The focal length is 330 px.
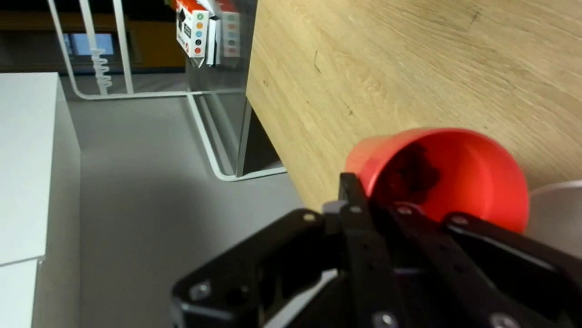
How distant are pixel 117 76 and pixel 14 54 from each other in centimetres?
58.1

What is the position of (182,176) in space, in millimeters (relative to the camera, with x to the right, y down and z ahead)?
(-471, 49, 1409)

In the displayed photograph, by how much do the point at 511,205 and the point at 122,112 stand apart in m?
1.776

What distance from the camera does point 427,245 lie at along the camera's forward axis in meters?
0.098

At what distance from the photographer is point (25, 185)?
2.811 feet

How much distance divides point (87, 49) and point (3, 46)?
1.750 ft

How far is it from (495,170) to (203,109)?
1.574 m

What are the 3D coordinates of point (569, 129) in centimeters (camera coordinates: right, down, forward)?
(20.8, -2.7, 25.3)

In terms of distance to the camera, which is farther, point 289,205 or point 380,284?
point 289,205

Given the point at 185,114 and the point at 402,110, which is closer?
the point at 402,110

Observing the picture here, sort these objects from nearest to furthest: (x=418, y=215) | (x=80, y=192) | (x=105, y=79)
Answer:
(x=418, y=215)
(x=80, y=192)
(x=105, y=79)

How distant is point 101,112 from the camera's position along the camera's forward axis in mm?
1617

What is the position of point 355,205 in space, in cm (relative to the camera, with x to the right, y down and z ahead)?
(2.4, 1.6, 13.1)

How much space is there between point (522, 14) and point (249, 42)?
2.227ft

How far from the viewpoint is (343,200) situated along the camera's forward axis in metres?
0.153

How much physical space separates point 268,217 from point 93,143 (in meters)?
0.849

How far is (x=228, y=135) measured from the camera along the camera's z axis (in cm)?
131.3

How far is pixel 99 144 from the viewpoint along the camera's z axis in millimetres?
1477

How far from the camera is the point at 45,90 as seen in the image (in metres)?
1.136

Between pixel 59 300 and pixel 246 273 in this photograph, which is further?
pixel 59 300

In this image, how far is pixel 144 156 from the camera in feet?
4.797

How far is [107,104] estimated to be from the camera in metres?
1.663

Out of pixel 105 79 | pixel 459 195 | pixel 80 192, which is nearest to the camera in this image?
pixel 459 195
